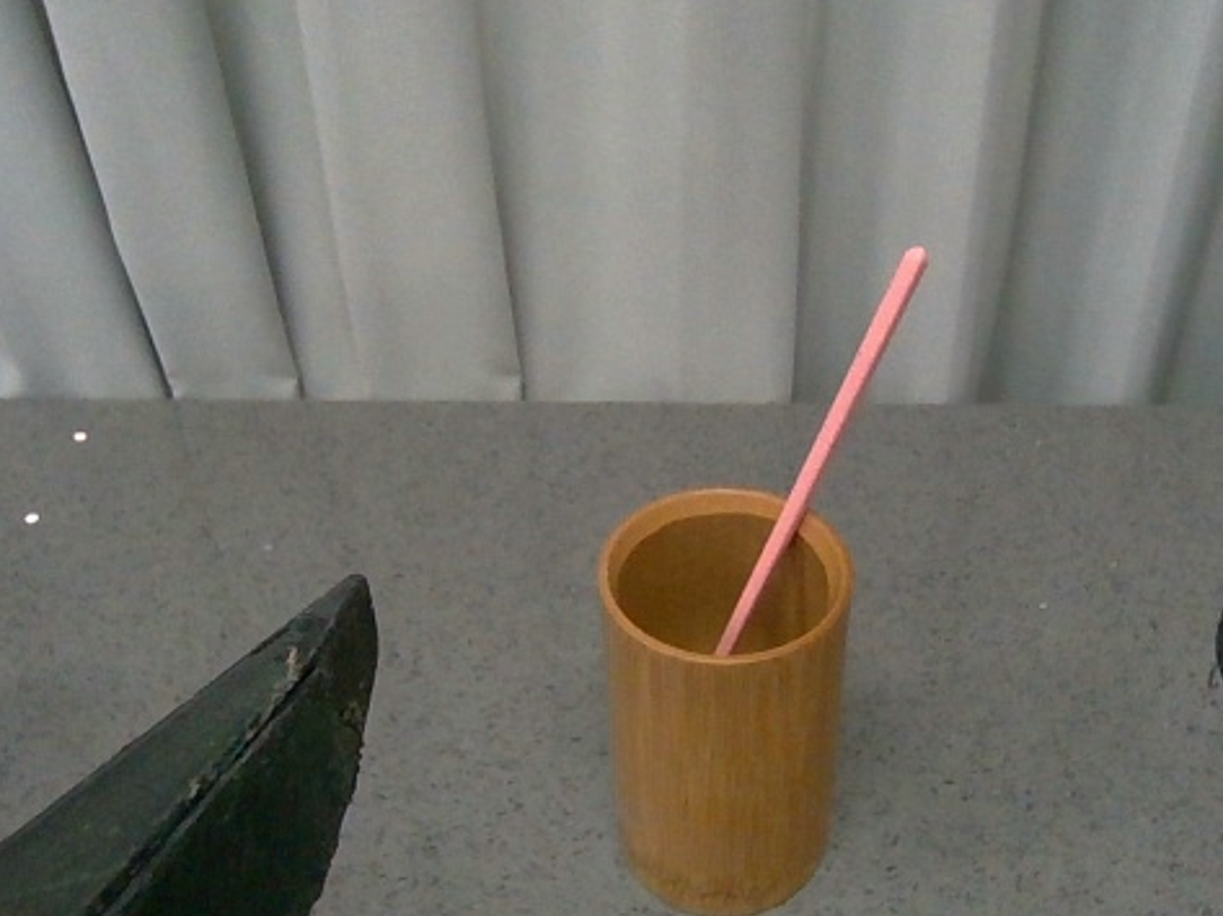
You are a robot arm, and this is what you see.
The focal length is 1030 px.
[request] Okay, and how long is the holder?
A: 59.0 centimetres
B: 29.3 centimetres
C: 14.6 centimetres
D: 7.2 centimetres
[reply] C: 14.6 centimetres
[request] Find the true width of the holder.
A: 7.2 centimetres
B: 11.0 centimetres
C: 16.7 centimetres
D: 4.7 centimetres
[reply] A: 7.2 centimetres
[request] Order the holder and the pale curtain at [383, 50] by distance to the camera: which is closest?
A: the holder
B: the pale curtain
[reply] A: the holder
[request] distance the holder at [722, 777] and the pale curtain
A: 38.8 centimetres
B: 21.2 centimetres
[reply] A: 38.8 centimetres
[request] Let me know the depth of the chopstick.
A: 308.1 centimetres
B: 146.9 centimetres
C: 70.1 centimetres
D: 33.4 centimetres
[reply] D: 33.4 centimetres
